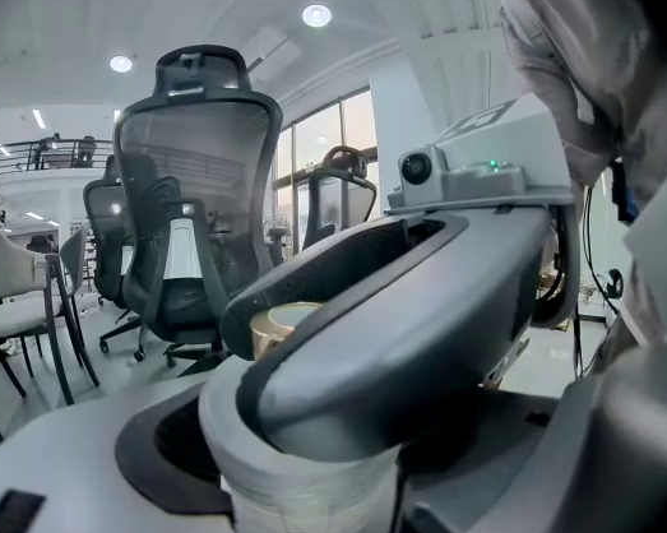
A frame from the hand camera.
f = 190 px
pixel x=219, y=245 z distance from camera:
49.0 cm.
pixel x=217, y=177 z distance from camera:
45.9 cm.
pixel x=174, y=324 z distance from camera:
40.2 cm.
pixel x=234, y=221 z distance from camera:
51.0 cm.
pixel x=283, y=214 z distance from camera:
522.0 cm.
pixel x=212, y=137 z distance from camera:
41.2 cm.
